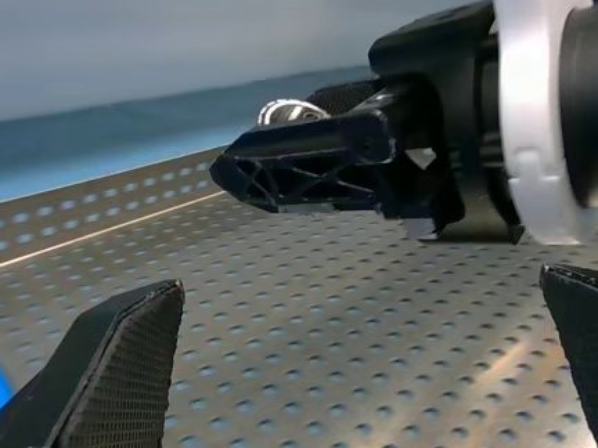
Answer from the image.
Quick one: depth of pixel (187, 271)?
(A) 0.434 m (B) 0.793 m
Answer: (A) 0.434 m
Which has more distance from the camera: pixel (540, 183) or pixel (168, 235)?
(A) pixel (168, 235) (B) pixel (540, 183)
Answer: (A) pixel (168, 235)
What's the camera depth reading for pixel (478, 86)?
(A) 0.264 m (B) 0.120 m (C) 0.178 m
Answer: (B) 0.120 m
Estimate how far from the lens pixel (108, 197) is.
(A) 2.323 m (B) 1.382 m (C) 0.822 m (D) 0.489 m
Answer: (D) 0.489 m
